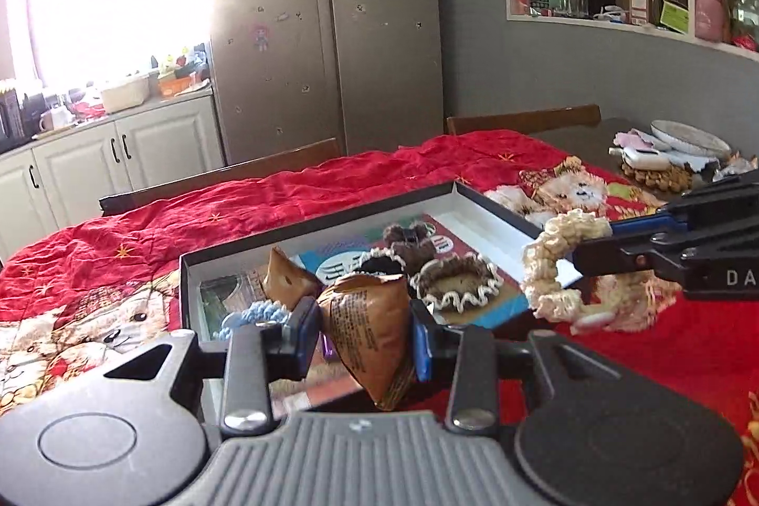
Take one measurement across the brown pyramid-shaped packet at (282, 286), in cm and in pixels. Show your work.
Actual size: about 3.6 cm
Opposite edges: (272, 300), (298, 266)
Apparent size = sqrt((298 - 272)^2 + (300 - 266)^2) = 43 px
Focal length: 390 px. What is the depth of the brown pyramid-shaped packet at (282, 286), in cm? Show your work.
Depth = focal length * actual size / apparent size = 390 * 3.6 / 43 = 32.7 cm
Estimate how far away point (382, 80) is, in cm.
146.6
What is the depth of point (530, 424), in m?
0.056
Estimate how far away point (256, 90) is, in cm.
129.8
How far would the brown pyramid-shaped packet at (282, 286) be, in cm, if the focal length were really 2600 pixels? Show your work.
Depth = focal length * actual size / apparent size = 2600 * 3.6 / 43 = 217.7 cm
